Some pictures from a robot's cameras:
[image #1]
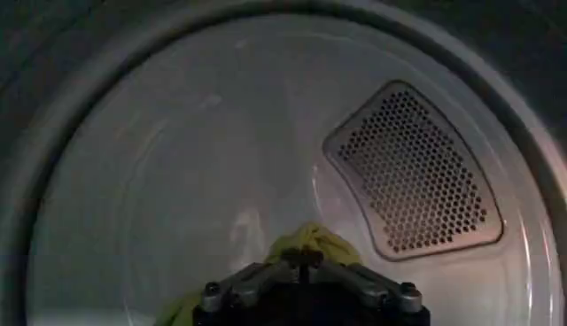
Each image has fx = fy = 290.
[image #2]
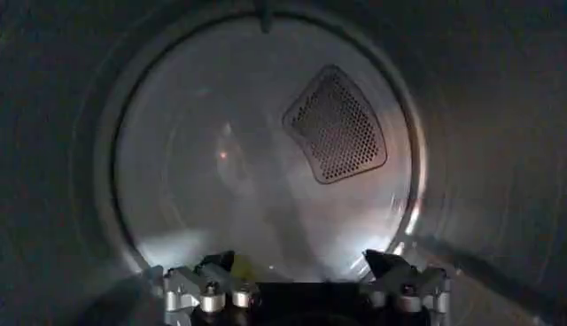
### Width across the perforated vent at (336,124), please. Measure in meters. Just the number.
0.173

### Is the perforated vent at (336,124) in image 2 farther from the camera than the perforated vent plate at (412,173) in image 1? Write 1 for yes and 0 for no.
1

